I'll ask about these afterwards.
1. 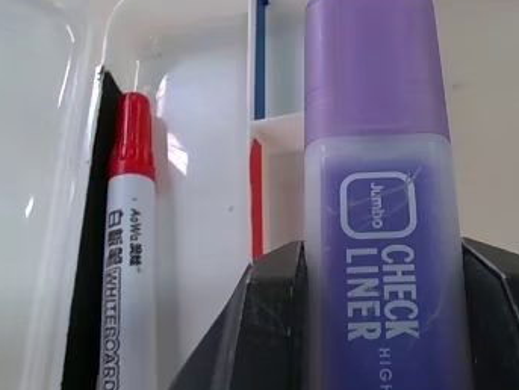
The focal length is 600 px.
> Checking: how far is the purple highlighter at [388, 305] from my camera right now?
The camera is 3.1 inches from the purple highlighter at [388, 305].
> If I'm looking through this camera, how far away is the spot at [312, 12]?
Estimated at 4.3 inches.
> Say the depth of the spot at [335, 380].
3.0 inches from the camera.
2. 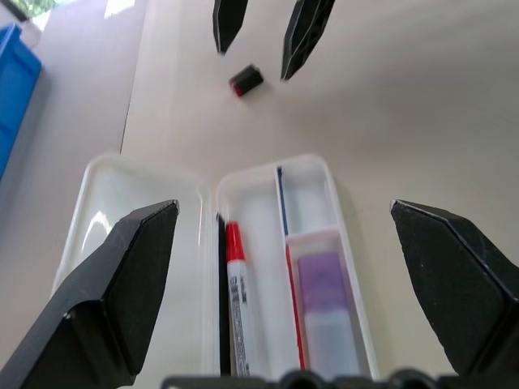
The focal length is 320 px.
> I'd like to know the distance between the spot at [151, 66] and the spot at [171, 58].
approx 1.1 inches
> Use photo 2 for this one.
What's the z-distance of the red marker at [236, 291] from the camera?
Close to 7.9 inches.
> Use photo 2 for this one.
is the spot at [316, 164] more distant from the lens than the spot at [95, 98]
no
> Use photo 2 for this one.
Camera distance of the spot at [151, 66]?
Close to 15.7 inches.
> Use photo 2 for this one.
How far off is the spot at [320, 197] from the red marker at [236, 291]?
I get 3.4 inches.
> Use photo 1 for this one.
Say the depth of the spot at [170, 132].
7.6 inches from the camera.
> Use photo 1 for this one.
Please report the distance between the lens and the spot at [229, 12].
About 8.3 inches.
